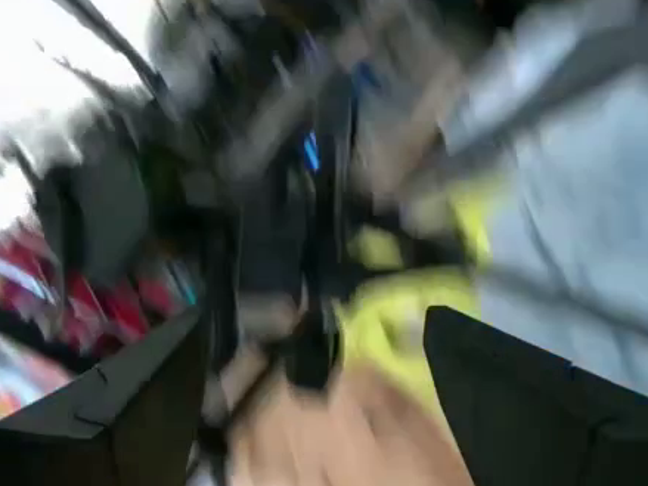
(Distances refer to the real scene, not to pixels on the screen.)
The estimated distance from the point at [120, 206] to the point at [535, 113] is 38.4 cm.
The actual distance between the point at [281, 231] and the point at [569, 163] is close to 25.2 cm.
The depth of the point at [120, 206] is 23.2 cm.
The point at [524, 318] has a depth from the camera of 35.1 cm.
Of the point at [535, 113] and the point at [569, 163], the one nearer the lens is the point at [569, 163].
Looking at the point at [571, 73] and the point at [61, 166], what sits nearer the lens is the point at [61, 166].
